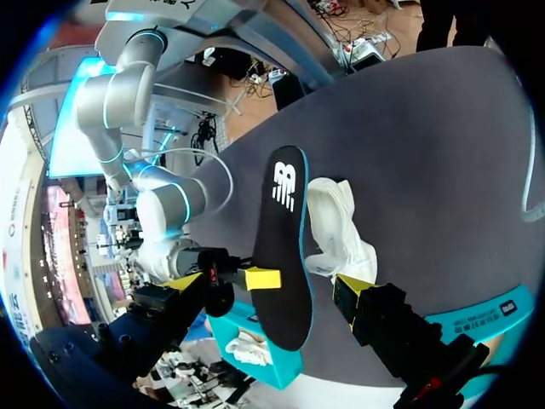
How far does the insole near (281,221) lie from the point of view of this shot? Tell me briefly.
Roughly 201 millimeters.
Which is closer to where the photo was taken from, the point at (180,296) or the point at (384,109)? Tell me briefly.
It's the point at (180,296).
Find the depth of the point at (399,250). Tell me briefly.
Depth: 318 millimeters.
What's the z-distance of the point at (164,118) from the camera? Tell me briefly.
Approximately 2248 millimeters.
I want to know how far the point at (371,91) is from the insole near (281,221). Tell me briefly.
Around 402 millimeters.
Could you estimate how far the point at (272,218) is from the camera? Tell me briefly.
Its depth is about 209 millimeters.
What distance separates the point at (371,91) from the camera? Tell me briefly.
Approximately 322 millimeters.
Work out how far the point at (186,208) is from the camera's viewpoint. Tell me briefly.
Its depth is about 373 millimeters.
